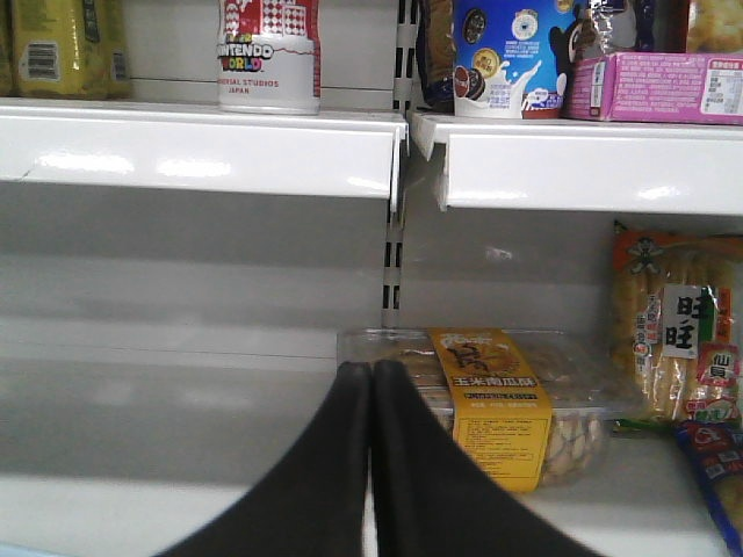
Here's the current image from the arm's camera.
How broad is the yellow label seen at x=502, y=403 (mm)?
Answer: About 74 mm
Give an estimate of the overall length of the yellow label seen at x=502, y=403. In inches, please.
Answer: About 5.8 in
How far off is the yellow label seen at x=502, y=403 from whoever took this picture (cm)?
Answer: About 42.6 cm
